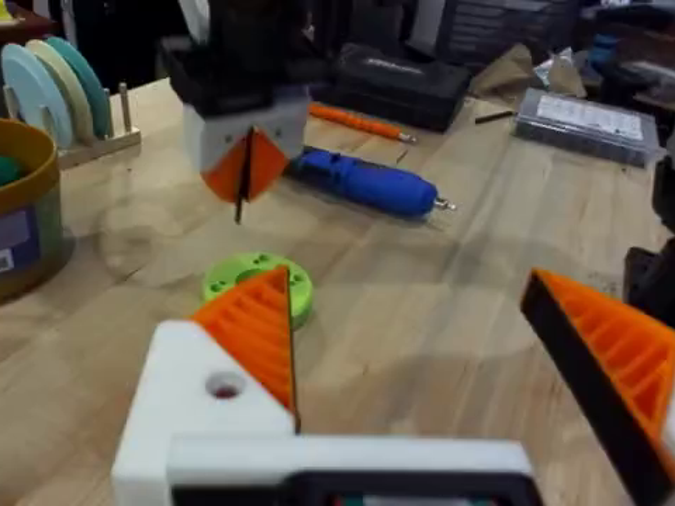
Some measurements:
The depth of the spot at pixel (349, 47) is 0.89 m.
Measured point to point, the spot at pixel (618, 24) and the spot at pixel (584, 44) are 0.08 m apart.
The spot at pixel (605, 86) has a depth from the camera of 1.26 m.
The nearer to the camera, of the spot at pixel (85, 162) and the spot at pixel (618, 24), is the spot at pixel (85, 162).
Seen from the camera, of the spot at pixel (113, 128) and the spot at pixel (11, 35) the further one is the spot at pixel (11, 35).
The spot at pixel (584, 44) has a depth from the camera of 1.42 m.
Taking depth into account, the spot at pixel (605, 86) and the spot at pixel (85, 162) are 1.18 m apart.
